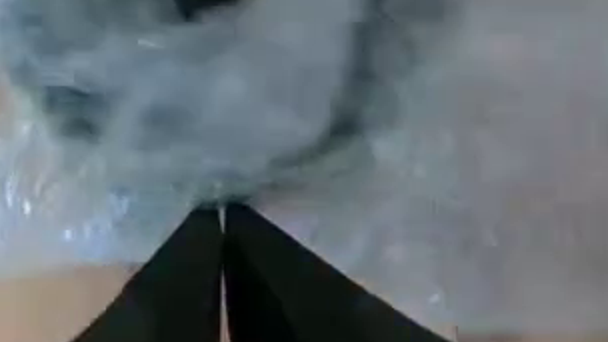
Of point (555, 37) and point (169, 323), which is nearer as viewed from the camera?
point (169, 323)

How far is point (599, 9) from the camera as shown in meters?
0.223

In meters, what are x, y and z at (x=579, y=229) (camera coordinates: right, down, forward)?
(0.073, 0.015, 0.196)

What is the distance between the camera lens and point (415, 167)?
192 millimetres

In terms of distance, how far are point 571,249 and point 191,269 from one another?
143 mm

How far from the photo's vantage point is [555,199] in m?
0.197

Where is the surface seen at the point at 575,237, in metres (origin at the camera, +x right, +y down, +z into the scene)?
(0.071, 0.017, 0.195)

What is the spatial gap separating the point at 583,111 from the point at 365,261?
0.261ft

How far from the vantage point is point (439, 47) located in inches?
8.12

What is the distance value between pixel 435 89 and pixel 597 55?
0.052m

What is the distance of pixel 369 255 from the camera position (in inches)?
7.29

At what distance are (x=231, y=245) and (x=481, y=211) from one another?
0.388ft

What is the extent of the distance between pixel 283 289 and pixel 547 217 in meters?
0.136

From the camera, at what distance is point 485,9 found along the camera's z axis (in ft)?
0.705

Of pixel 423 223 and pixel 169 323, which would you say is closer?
pixel 169 323

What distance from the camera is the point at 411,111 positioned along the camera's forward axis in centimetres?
19.7

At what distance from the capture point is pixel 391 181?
7.48 inches

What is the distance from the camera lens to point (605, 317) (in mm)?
191

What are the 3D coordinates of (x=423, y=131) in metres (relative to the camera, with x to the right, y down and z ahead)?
(0.033, -0.012, 0.196)

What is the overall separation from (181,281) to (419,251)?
12.2 centimetres
